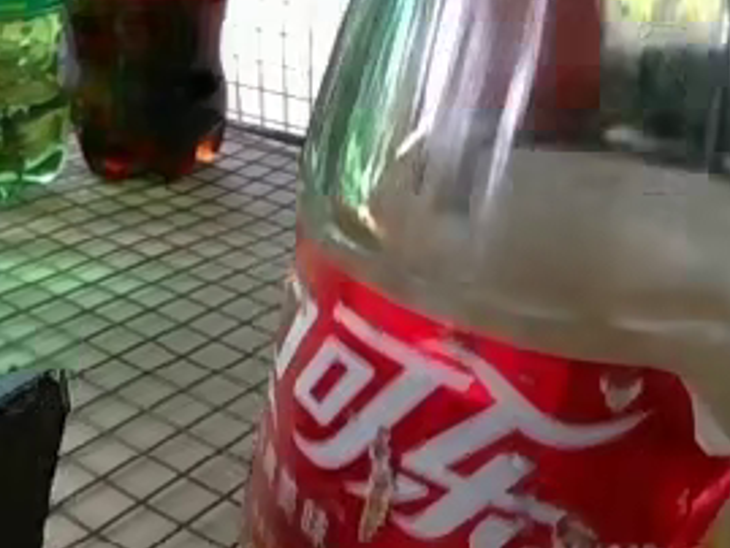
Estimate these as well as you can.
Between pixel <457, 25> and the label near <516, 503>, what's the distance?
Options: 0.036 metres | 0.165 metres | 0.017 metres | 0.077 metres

0.036 metres

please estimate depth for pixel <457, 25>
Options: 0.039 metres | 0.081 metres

0.081 metres

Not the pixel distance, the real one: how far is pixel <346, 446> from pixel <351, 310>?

0.011 metres.

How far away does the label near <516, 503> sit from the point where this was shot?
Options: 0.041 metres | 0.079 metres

0.079 metres

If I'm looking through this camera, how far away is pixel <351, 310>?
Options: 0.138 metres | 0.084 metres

0.084 metres

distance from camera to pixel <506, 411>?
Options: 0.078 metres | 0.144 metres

0.078 metres

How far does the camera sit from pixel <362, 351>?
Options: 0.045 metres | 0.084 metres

0.084 metres

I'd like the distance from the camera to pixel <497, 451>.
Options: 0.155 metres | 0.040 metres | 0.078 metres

0.078 metres

